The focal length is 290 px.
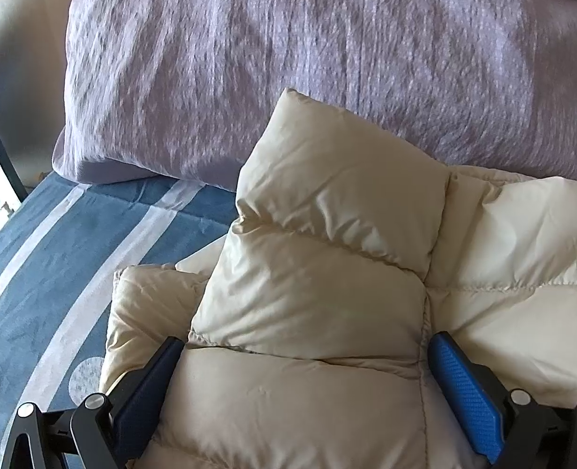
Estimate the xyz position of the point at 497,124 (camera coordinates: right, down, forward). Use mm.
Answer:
(100, -56, 108)

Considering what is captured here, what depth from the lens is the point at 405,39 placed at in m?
0.104

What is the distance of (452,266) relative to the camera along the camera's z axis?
10.0 cm

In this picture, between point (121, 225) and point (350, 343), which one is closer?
point (350, 343)

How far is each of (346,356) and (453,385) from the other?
3.8 centimetres

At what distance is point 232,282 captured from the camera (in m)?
0.092

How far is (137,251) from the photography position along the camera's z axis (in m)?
0.172

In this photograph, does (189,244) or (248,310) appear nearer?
(248,310)

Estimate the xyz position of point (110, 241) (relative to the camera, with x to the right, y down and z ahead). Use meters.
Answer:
(-0.128, 0.003, 0.181)

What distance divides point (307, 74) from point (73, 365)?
199 mm

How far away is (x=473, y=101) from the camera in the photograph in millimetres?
106

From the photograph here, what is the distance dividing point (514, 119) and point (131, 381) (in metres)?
0.192

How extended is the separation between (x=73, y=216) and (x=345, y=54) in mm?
244

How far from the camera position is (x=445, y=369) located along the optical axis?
3.20 inches

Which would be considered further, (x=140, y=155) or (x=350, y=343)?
(x=140, y=155)

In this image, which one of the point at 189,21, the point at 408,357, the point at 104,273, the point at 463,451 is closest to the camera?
the point at 463,451

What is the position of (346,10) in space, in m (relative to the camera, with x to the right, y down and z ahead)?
(0.025, -0.107, 0.105)

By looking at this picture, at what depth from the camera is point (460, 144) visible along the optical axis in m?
0.123

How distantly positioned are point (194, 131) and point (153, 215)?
0.240ft

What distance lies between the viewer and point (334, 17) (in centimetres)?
10.8

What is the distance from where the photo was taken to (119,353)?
0.088m

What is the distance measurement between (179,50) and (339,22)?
91 mm

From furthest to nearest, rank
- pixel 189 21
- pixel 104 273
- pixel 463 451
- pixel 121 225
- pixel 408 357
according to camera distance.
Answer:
pixel 121 225 > pixel 104 273 > pixel 189 21 > pixel 408 357 > pixel 463 451
